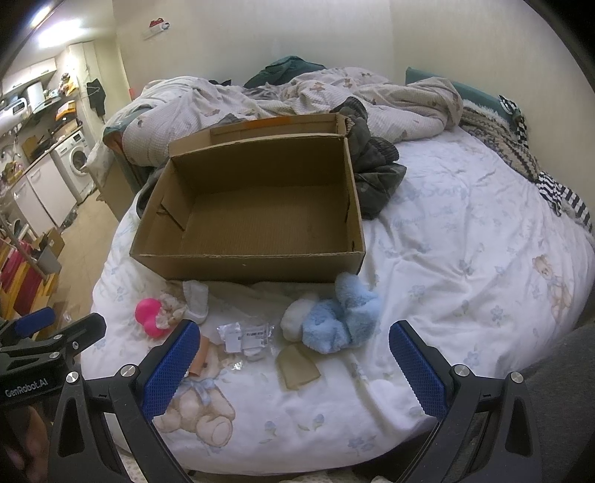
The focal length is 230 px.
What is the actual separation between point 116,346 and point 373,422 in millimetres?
356

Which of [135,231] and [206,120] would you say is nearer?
[135,231]

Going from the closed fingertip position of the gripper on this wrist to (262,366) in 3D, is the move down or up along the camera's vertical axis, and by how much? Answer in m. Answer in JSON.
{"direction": "down", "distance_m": 0.084}

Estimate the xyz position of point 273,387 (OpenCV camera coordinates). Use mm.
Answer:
(-24, 139, 214)

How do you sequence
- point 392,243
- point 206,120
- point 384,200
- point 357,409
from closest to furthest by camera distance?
point 357,409 < point 392,243 < point 384,200 < point 206,120

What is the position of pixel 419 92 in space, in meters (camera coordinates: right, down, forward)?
(0.475, -0.631, 0.609)

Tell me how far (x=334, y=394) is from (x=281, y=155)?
0.324 meters

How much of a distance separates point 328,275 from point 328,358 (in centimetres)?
9.5

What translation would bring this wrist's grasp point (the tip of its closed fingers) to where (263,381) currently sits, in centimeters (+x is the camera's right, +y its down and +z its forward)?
(-3.6, 9.7, 9.0)

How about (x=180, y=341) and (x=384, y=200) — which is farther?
(x=384, y=200)

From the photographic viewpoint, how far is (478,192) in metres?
0.398

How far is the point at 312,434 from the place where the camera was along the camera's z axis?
179 mm

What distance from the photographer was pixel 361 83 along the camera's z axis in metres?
1.022

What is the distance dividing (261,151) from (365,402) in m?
0.353

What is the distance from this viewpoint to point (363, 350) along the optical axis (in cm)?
22.8

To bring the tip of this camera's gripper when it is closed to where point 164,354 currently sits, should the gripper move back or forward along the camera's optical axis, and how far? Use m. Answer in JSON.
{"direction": "back", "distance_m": 0.054}

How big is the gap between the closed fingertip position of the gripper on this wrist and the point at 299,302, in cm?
11.5

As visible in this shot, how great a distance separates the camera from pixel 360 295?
22.0 centimetres

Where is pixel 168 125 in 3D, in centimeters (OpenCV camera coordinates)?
(-36.5, -38.0, 50.1)

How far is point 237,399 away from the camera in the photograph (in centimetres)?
20.6

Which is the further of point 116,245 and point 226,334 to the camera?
point 116,245

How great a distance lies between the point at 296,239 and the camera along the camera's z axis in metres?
0.338

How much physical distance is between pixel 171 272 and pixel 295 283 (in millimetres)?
171

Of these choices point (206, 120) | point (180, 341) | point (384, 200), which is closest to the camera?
point (180, 341)

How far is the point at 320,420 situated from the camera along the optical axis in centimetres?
18.8

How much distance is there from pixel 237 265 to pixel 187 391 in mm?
161

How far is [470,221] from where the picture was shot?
1.087ft
